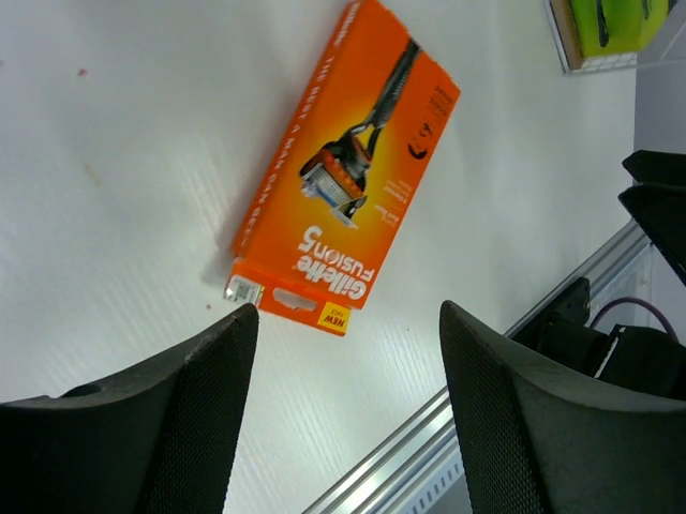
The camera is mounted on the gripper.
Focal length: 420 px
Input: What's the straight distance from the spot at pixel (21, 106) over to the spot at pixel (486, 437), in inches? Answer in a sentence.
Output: Taking depth into account, the spot at pixel (21, 106) and the spot at pixel (486, 437) are 9.0 inches apart.
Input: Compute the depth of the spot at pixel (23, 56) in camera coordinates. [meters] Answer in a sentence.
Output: The estimated depth of the spot at pixel (23, 56) from the camera is 0.182 meters.
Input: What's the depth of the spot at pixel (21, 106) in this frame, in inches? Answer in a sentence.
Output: Looking through the camera, the spot at pixel (21, 106) is about 7.3 inches away.
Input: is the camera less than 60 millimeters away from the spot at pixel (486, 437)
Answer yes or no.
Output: No
